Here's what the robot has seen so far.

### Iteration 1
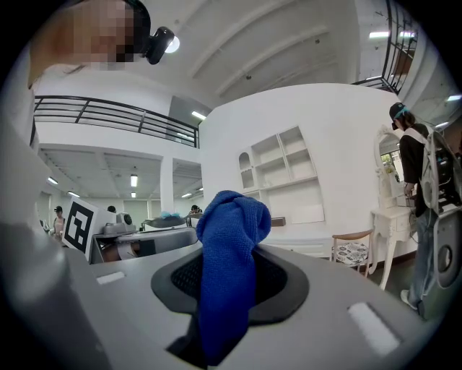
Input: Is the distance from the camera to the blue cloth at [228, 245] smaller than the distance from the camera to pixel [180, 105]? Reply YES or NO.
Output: YES
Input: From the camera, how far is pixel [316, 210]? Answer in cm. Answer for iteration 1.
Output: approx. 108.4 centimetres
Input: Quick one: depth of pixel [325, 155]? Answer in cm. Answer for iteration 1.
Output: approx. 102.2 centimetres

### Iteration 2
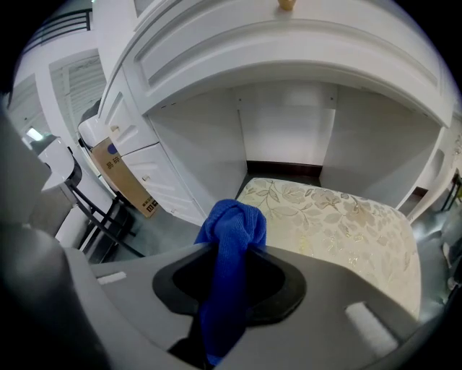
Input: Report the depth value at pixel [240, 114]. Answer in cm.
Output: approx. 61.0 centimetres
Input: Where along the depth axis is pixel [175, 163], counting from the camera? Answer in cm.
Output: approx. 27.0 centimetres
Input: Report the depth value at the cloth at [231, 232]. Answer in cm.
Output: approx. 9.3 centimetres
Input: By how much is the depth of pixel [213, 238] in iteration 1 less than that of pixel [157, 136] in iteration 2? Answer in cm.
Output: 13.5 centimetres
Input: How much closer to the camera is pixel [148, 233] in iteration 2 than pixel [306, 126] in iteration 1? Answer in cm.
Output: 54.7 centimetres

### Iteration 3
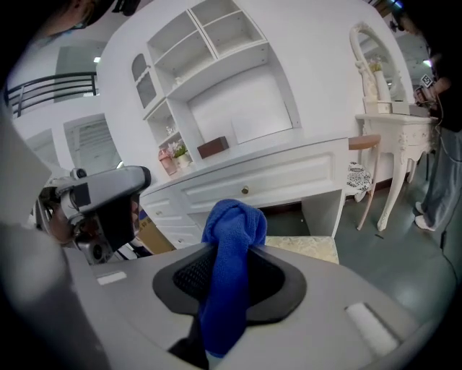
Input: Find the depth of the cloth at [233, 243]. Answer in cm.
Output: approx. 9.0 centimetres
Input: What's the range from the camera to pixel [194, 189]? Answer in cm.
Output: approx. 36.2 centimetres
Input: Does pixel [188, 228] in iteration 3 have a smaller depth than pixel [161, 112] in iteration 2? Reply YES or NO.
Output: NO
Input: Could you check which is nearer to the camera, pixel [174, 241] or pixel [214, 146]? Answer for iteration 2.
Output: pixel [214, 146]
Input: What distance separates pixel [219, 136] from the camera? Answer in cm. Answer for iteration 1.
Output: approx. 227.5 centimetres
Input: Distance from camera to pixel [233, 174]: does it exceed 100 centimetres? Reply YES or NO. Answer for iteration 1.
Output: YES
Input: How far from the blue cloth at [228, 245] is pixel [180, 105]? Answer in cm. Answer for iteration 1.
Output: approx. 475.8 centimetres
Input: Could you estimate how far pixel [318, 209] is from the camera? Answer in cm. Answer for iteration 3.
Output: approx. 47.9 centimetres
